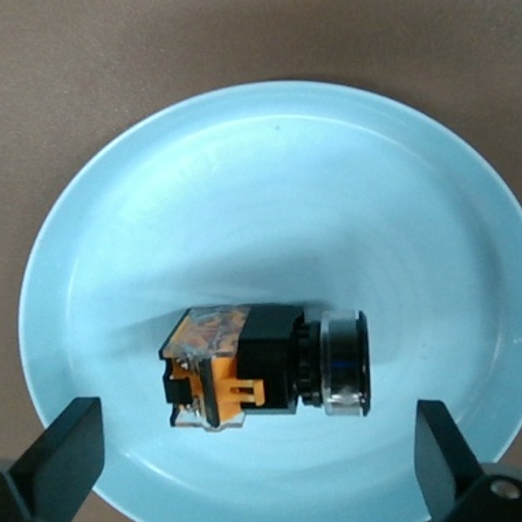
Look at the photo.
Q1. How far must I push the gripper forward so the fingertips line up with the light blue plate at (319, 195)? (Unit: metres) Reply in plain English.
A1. It's 0.027 meters.

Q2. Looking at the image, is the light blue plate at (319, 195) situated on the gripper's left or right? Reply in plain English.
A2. Confirmed: right.

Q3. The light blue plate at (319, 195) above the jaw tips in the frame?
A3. Yes.

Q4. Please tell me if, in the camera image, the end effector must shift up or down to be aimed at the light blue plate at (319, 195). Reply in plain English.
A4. That's a move up.

